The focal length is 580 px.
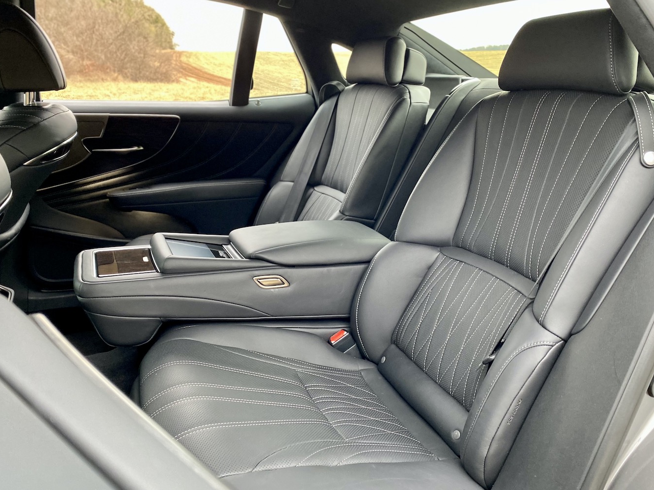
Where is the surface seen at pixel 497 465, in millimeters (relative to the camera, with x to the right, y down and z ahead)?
(336, 436, 1141)

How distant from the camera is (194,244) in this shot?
1.94 metres

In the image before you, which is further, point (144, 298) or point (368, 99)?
point (368, 99)

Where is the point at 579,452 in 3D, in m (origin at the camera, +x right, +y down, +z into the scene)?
(0.43, 0.35, 0.98)

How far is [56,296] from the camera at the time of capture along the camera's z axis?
2.59 metres

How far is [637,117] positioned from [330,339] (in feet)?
3.55

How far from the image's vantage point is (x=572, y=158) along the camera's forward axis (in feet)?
4.27

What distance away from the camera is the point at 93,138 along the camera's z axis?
2.74 metres

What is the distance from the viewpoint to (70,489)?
0.36 m

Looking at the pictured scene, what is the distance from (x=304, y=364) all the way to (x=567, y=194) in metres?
0.82

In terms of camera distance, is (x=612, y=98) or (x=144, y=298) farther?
(x=144, y=298)

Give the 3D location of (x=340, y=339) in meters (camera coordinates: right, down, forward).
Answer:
(0.04, 0.30, 1.84)

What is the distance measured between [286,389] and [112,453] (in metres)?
1.05

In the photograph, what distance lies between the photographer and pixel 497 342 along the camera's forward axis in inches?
50.6

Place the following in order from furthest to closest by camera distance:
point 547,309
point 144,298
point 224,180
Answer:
point 224,180 > point 144,298 > point 547,309

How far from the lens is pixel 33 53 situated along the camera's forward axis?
1.92 metres

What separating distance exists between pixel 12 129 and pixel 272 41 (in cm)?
152

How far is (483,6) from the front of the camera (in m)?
2.24

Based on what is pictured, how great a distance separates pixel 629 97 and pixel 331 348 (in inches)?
41.2

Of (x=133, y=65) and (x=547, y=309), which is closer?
(x=547, y=309)

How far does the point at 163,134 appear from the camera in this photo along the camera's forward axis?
2924 millimetres

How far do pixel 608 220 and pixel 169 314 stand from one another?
1170 millimetres

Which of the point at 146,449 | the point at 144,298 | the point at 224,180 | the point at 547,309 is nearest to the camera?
the point at 146,449
